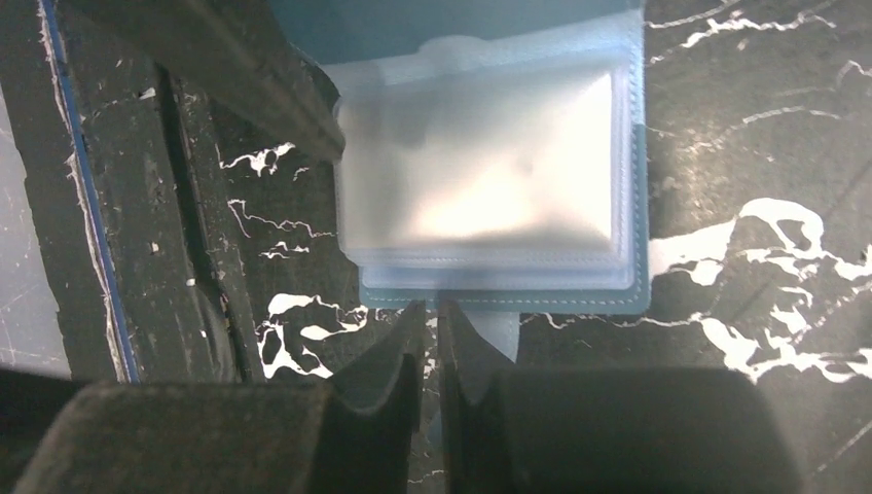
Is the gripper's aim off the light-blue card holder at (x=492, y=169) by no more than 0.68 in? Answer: no
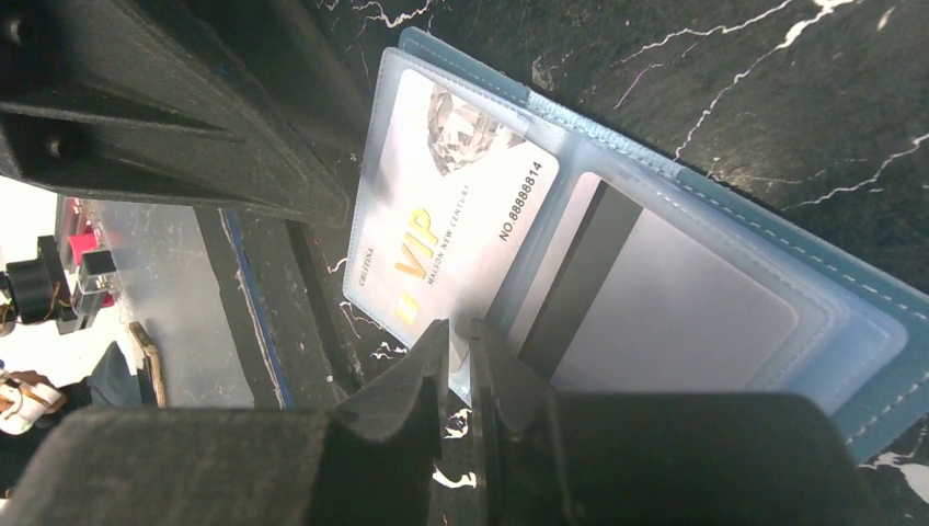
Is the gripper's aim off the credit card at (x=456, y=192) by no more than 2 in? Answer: yes
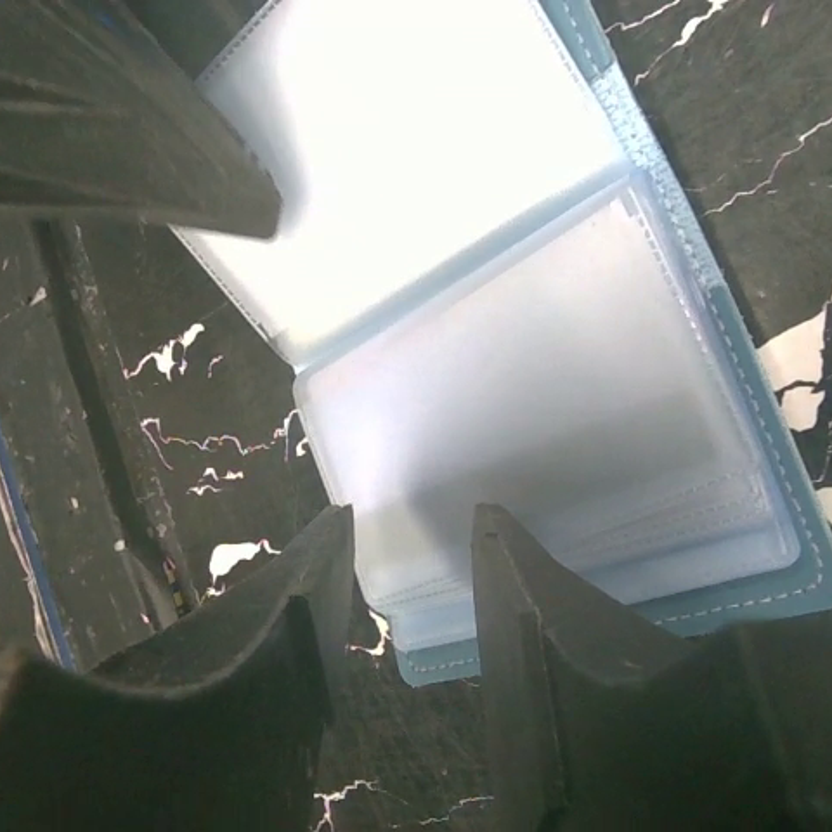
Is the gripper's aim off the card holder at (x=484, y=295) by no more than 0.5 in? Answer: no
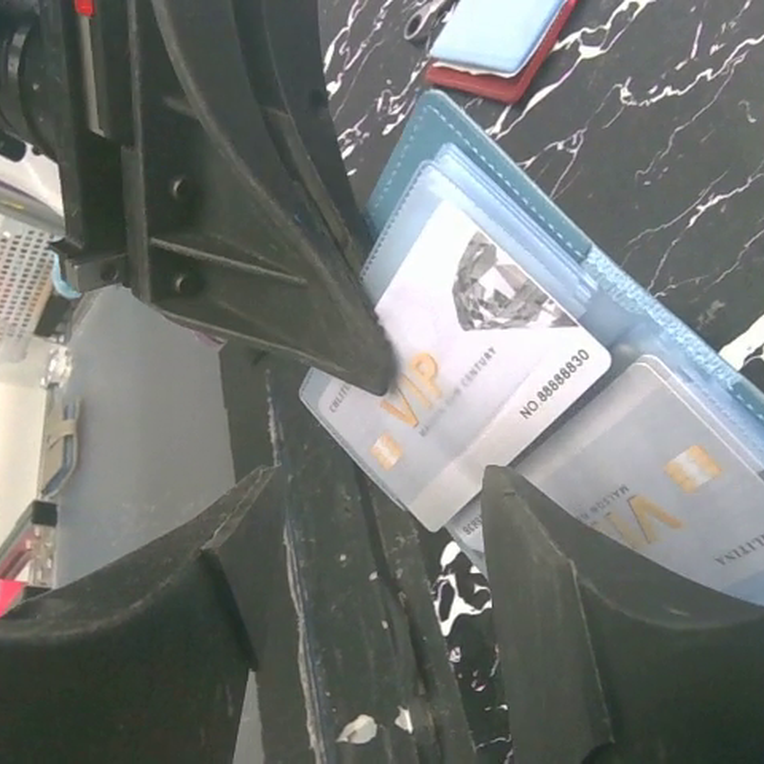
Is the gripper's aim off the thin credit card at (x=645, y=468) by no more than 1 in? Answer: no
